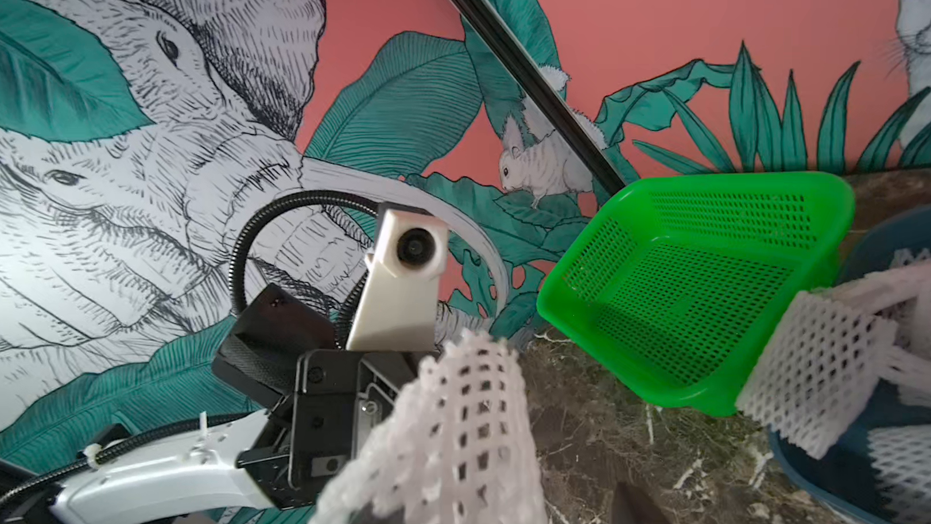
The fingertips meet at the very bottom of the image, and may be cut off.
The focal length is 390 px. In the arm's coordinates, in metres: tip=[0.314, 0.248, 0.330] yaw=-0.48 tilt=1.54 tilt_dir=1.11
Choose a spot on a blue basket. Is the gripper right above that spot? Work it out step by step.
Blue basket: at (849, 472)
Where the gripper would land: (512, 516)
Error right in the image ≈ 0.089 m
Error up in the image ≈ 0.137 m
Image right, in the arm's axes = (cos(yaw), sin(yaw)) = (cos(-0.48), sin(-0.48)) = (0.887, -0.462)
Image up, in the arm's axes = (-sin(yaw), cos(yaw)) = (0.462, 0.887)
Move = error right × image right + error up × image up = 0.089 × (0.887, -0.462) + 0.137 × (0.462, 0.887) = (0.142, 0.080) m
New position = tip + move = (0.314, 0.248) + (0.142, 0.080) = (0.456, 0.328) m
Distance to move = √(0.142² + 0.080²) = 0.163 m
Lined up (within 0.02 m)? 0.163 ≥ 0.02, so no
